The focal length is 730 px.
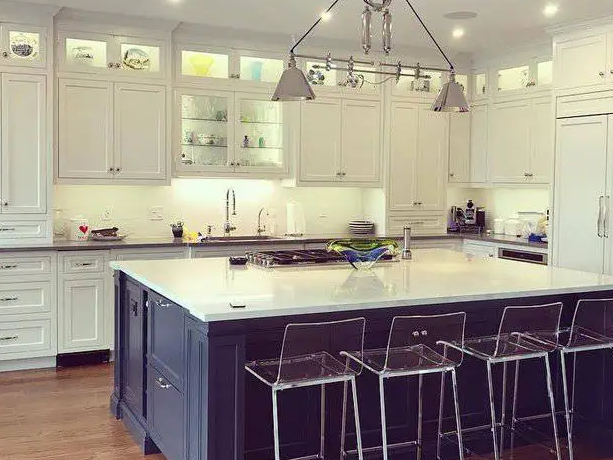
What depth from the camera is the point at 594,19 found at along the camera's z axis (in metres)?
5.38

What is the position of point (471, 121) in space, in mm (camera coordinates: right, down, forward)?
(1659, -1091, 7271)

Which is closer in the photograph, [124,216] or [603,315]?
[603,315]

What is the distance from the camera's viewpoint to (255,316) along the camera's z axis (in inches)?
113

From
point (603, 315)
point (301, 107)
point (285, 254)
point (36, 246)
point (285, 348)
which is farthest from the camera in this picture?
point (301, 107)

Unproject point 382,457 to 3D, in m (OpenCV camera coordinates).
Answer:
(0.36, 1.08, 3.48)

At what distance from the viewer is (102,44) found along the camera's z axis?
5.87 meters

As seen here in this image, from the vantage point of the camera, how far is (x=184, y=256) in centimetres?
584

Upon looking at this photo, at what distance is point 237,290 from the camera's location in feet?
10.9

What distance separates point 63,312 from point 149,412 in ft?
6.78

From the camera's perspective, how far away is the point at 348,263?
4.32m

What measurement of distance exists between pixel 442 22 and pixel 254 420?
3708 mm

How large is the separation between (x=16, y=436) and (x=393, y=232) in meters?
3.94

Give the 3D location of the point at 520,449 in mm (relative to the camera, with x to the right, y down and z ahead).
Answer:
(1150, 1178, 3912)

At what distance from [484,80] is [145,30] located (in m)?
3.24

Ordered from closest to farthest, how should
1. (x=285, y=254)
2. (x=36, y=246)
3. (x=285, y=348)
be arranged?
(x=285, y=348)
(x=285, y=254)
(x=36, y=246)

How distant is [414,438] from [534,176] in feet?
11.7

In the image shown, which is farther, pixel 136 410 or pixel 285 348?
pixel 136 410

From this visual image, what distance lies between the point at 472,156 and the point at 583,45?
191cm

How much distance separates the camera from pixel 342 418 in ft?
11.2

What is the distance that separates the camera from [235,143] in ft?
21.0

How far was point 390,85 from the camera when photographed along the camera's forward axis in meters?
6.89

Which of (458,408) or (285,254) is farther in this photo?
(285,254)
